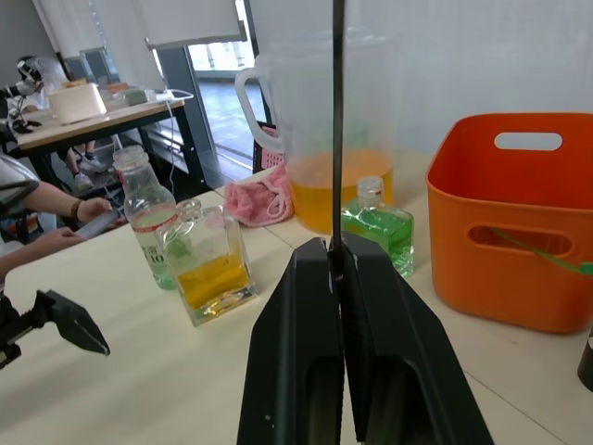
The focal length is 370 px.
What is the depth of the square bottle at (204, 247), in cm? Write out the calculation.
Physical size ≈ 13.4 cm
Opposite edges: (191, 208), (225, 311)
Apparent size = sqrt((225 - 191)^2 + (311 - 208)^2) = 108 px
Depth = focal length * physical size / apparent size = 370 * 13.4 / 108 = 45.9 cm
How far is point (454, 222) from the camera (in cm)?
33.9
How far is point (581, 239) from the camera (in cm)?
28.2
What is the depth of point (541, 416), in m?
0.28
